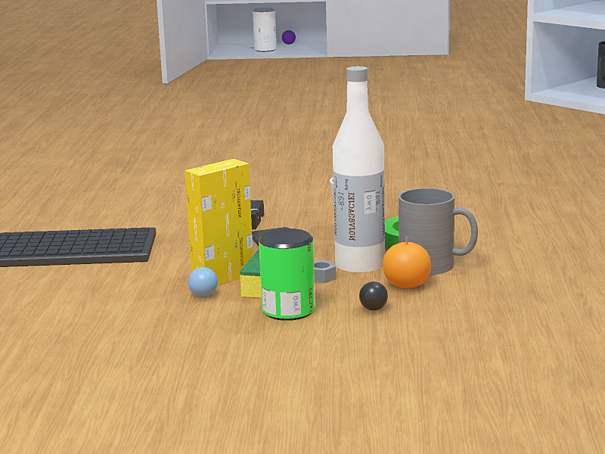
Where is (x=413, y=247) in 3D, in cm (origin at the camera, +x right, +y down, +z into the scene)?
(15.8, 3.0, 168.0)

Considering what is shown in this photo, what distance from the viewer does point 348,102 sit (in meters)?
1.72

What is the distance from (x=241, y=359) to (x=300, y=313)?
140mm

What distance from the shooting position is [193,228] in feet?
5.61

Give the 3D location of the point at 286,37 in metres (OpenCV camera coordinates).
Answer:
(-0.049, -0.571, 3.559)

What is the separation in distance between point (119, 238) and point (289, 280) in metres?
0.42

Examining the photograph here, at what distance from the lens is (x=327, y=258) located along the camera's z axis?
1830 mm

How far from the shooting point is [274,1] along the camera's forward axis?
11.058 feet

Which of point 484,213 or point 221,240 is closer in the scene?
point 221,240

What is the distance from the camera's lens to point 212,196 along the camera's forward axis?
1.69 meters

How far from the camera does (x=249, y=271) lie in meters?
1.67

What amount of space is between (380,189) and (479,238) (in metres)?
0.24

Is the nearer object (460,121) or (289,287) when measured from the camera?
(289,287)

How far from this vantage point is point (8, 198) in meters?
2.18

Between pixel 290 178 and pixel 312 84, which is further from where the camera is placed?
pixel 312 84

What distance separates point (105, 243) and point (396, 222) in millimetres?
468

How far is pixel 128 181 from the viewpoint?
2.26 m

